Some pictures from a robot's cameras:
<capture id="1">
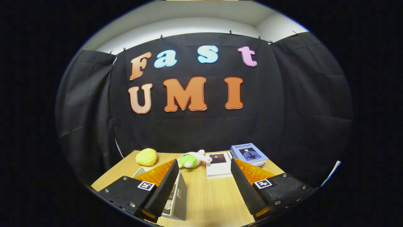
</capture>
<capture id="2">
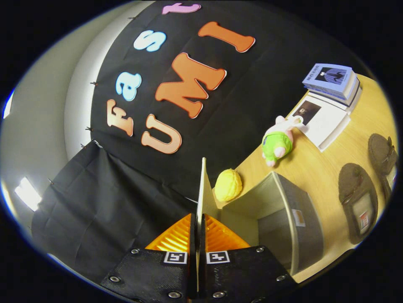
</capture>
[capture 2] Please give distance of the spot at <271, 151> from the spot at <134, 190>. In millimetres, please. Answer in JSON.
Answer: {"result_mm": 1032}
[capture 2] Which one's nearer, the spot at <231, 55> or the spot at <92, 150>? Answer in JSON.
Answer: {"result": "spot at <231, 55>"}
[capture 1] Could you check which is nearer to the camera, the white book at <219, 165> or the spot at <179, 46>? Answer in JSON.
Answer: {"result": "white book at <219, 165>"}
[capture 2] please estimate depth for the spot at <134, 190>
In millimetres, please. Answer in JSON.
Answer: {"result_mm": 985}
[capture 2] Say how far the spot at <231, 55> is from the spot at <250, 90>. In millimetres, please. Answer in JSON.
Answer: {"result_mm": 235}
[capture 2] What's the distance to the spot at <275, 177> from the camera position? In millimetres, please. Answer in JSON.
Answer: {"result_mm": 231}
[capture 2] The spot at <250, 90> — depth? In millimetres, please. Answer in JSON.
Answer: {"result_mm": 611}
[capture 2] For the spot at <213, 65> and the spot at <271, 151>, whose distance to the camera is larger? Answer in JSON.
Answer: {"result": "spot at <213, 65>"}
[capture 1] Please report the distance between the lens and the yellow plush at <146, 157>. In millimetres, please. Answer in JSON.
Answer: {"result_mm": 559}
